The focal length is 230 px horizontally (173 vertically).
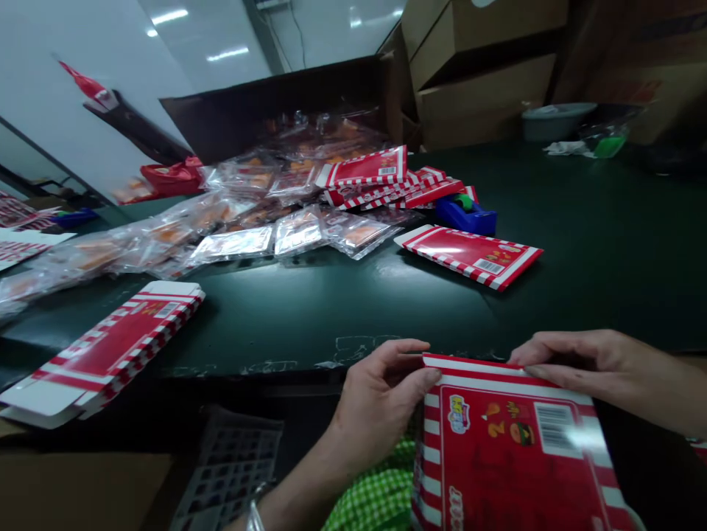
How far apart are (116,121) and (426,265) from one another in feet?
7.645

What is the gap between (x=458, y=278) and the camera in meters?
0.413

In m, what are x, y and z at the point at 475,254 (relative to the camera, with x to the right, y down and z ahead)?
(0.217, -0.026, 0.409)

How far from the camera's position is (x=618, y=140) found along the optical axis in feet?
2.191

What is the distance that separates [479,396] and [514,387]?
32mm

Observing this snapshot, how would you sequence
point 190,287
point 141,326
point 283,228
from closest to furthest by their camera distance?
point 141,326, point 190,287, point 283,228

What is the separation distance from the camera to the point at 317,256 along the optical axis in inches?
22.29

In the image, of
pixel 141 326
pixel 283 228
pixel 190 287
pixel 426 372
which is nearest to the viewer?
pixel 426 372

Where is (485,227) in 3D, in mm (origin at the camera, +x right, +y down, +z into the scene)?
(265, -101, 462)

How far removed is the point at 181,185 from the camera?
6.303 feet

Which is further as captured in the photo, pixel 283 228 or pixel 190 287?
pixel 283 228

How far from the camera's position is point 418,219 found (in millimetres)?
565

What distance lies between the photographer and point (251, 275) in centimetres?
53.4

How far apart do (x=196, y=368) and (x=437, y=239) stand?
1.656ft

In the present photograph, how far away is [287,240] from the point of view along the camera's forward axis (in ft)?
1.852

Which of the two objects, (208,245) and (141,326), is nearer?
(141,326)

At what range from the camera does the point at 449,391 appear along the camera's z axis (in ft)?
0.670

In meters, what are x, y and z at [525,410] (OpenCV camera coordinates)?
(0.138, 0.154, 0.187)

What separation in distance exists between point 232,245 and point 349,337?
438mm

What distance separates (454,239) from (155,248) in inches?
29.86

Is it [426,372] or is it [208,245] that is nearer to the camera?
[426,372]

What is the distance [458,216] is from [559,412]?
439 mm

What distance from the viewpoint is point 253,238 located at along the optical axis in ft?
1.979
